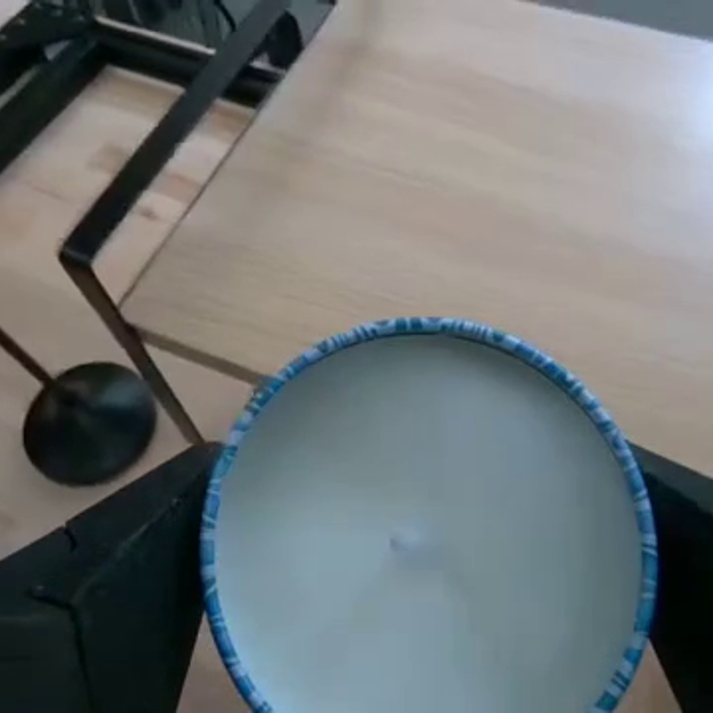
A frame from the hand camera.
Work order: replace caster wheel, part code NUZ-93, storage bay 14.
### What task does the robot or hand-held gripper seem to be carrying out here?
It seems to be holding and moving a round container with a blue patterned rim.

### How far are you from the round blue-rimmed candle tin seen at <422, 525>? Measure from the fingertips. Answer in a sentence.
The separation between the fingertips and the round blue-rimmed candle tin seen at <422, 525> measures 2.2 centimeters.

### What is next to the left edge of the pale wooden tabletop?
A black metal frame is next to the left edge of the tabletop.

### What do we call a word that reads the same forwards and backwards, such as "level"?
A palindrome

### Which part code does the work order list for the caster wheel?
The part code listed is NUZ-93.

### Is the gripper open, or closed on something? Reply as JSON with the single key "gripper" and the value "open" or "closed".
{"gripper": "closed"}

